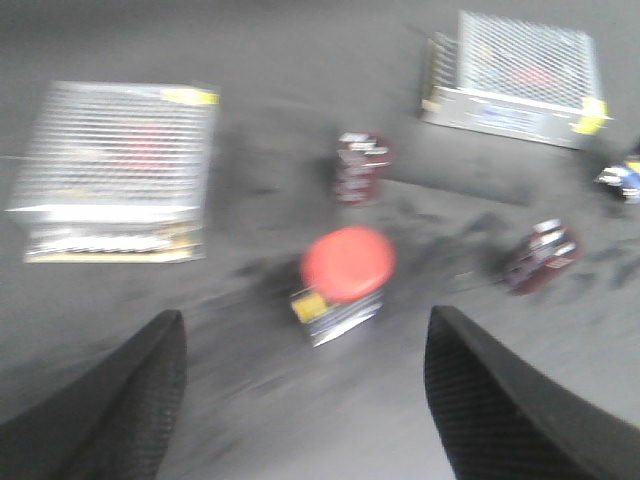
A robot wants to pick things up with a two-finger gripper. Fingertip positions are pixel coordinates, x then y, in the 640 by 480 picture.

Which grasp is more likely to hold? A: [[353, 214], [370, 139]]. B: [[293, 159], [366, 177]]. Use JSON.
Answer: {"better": "A", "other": "finger_hits_object"}

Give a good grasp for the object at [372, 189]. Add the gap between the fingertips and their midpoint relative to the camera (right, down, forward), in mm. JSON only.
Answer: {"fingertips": [[323, 166], [396, 183]], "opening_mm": 54, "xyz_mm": [37, -31, 355]}

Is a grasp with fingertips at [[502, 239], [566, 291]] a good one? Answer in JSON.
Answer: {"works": true}

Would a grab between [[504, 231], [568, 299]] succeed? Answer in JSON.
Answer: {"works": true}

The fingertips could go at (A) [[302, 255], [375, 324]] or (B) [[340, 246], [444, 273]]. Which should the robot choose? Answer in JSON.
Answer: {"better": "A", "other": "finger_hits_object"}

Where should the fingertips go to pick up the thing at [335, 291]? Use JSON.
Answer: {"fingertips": [[289, 269], [394, 300]]}

